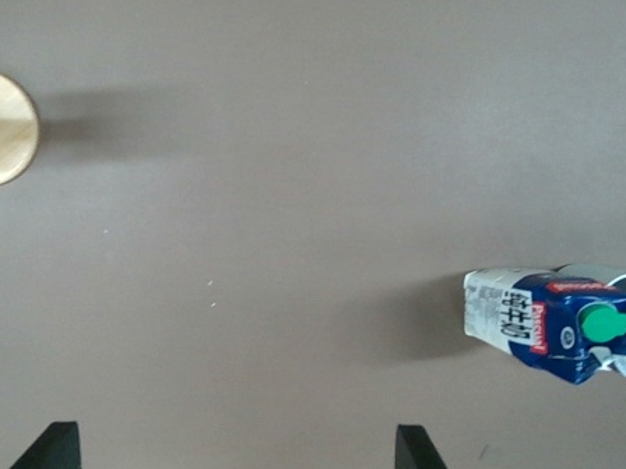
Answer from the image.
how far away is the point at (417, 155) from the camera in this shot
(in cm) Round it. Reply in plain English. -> Depth: 62 cm.
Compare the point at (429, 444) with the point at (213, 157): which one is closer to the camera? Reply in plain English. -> The point at (429, 444), by the look of it.
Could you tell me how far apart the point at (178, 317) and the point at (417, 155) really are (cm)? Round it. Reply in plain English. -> approx 33 cm
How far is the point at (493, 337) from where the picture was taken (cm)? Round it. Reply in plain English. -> Depth: 57 cm.
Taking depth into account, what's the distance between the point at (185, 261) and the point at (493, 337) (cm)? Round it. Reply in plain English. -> Just about 34 cm.
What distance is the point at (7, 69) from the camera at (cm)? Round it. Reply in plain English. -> 57 cm from the camera.
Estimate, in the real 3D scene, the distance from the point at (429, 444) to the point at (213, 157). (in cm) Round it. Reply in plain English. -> I get 50 cm.
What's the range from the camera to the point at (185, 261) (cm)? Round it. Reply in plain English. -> It's roughly 60 cm from the lens.
